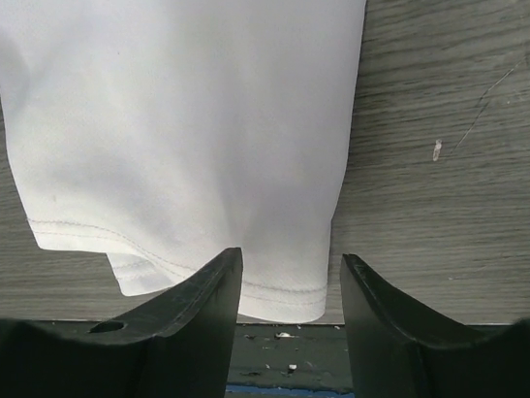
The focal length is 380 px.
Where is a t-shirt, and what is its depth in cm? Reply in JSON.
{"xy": [177, 115], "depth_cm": 14.6}
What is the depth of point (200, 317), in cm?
8.5
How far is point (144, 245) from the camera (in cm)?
17.4
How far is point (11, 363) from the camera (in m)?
0.034
